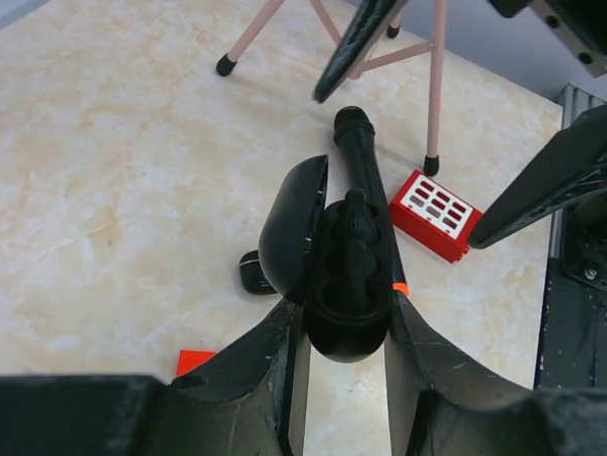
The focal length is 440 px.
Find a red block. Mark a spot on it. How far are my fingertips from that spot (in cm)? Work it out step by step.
Where the fingertips would meet: pixel (345, 301), depth ≈ 14.9 cm
Red block: pixel (429, 213), depth ≈ 48.8 cm
Forward = object depth − fingertip depth = 48.8 − 14.9 = 33.9 cm
Right of the fingertips ≈ 9.3 cm
Down from the fingertips ≈ -5.4 cm
Straight-line distance = √(forward² + right² + down²) = √(33.9² + 9.3² + (-5.4)²) = 35.6 cm
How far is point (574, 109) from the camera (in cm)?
73.2
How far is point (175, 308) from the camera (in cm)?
39.5
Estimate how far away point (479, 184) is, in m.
0.580
